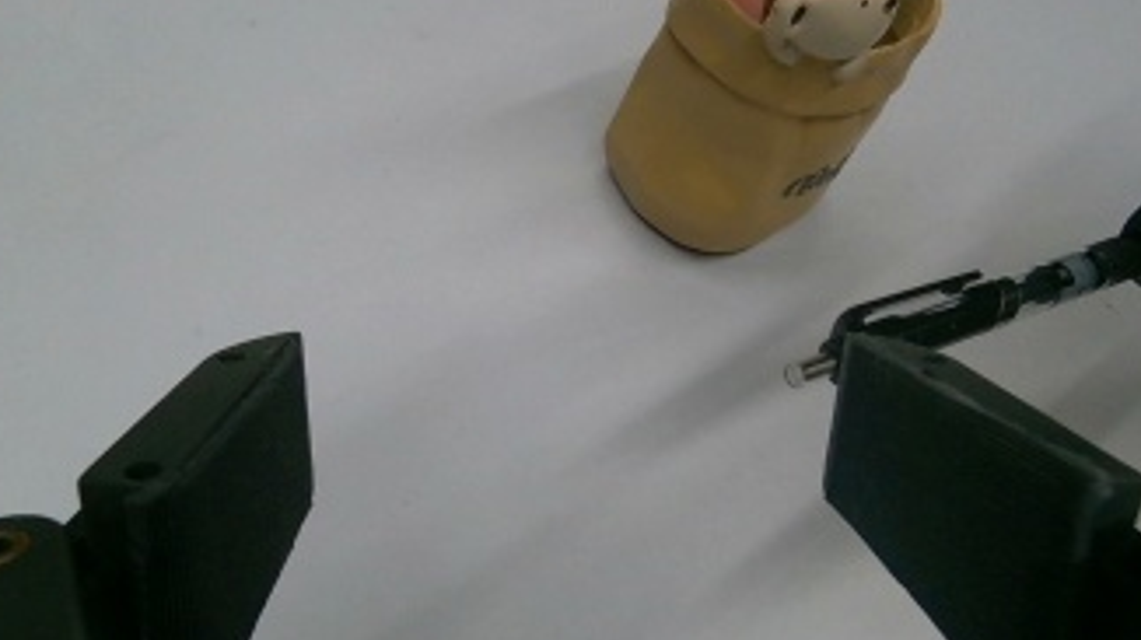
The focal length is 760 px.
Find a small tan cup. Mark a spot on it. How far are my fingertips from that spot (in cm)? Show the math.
Where the fingertips would meet: pixel (589, 387), depth ≈ 11.2 cm
Small tan cup: pixel (736, 134), depth ≈ 21.7 cm
Ahead = object depth - fingertip depth = 21.7 - 11.2 = 10.5 cm
Right of the fingertips ≈ 5.1 cm
Down from the fingertips ≈ -7.1 cm
Total distance = √(ahead² + right² + down²) = √(10.5² + 5.1² + (-7.1)²) = 13.7 cm
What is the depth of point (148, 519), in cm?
6.7
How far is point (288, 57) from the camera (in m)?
0.281
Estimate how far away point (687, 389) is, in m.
0.229
